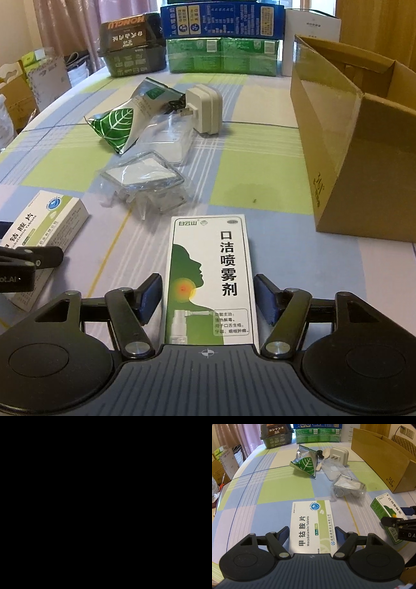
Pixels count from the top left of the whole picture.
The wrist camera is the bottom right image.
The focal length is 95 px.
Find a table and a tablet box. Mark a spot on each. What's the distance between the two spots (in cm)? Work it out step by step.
Table: at (283, 487), depth: about 24.6 cm
Tablet box: at (312, 524), depth: about 14.4 cm
Offset across the image: about 11.0 cm
Depth offset = 24.6 - 14.4 = 10.2 cm
Distance = sqrt(offset across the image^2 + depth offset^2) = sqrt(11.0^2 + 10.2^2) = 15.0 cm
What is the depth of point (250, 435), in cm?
92.2
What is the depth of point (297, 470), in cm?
29.1
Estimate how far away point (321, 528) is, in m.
0.138
